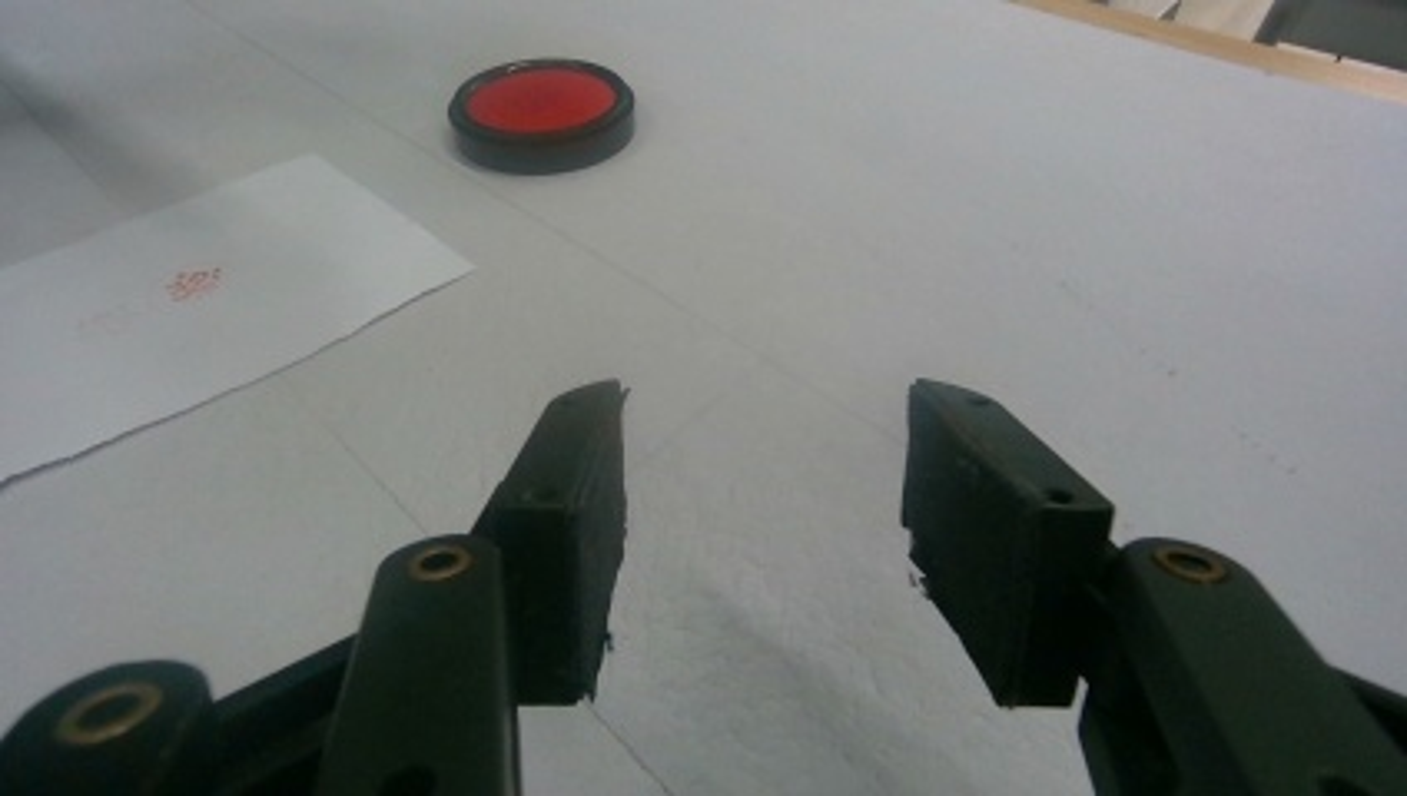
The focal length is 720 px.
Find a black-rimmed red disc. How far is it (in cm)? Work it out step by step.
Position in the image: (539, 111)
Endpoints: (449, 116), (632, 116)
Apparent size = 632 - 449 = 183 px
True size ~ 6.6 cm
Depth = focal length * true size / apparent size = 720 * 6.6 / 183 = 26.0 cm
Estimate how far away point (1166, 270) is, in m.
0.22
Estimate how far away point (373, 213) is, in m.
0.24
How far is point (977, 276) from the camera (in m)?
0.22
